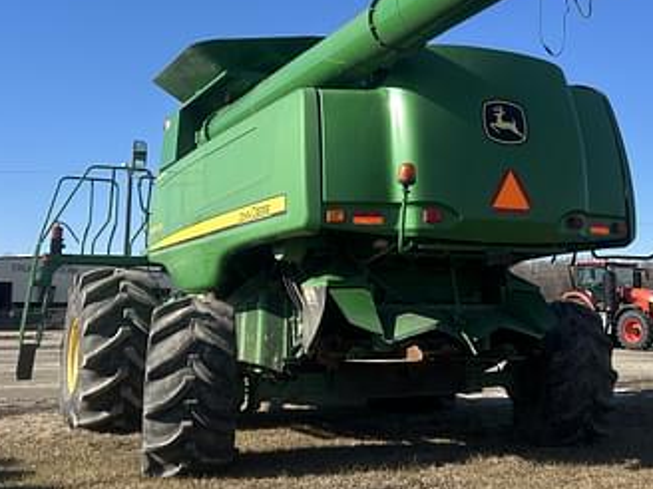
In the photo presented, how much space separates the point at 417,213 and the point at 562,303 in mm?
2190

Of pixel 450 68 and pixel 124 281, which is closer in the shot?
pixel 450 68

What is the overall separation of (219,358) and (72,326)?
129 inches

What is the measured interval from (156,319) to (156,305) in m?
1.36

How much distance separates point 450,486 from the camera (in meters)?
6.39

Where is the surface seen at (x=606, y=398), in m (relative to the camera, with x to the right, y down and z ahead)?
(2.25, 1.25, 7.74)

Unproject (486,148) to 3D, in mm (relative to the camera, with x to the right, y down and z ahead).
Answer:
(1132, -683, 6822)

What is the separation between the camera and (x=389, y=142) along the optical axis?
22.1 ft

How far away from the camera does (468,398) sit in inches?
478

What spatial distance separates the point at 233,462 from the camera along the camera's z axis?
23.8 ft

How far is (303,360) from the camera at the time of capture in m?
7.31

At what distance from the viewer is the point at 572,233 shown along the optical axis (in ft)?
23.2

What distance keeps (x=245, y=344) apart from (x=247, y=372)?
32 cm

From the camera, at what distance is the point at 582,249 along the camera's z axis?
24.6 ft

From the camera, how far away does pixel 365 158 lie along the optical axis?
669cm

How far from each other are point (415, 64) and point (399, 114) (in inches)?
17.2

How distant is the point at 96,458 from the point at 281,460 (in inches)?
55.7

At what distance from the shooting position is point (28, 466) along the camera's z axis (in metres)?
7.49

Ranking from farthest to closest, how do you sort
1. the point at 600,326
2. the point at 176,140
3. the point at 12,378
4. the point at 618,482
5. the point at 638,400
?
the point at 12,378 > the point at 638,400 > the point at 176,140 > the point at 600,326 > the point at 618,482

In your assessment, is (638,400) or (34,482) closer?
(34,482)

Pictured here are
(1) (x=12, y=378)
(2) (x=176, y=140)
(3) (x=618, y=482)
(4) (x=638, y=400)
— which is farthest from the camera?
(1) (x=12, y=378)

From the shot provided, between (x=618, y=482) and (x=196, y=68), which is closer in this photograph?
(x=618, y=482)

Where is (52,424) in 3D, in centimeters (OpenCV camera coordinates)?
(-259, 171, 988)
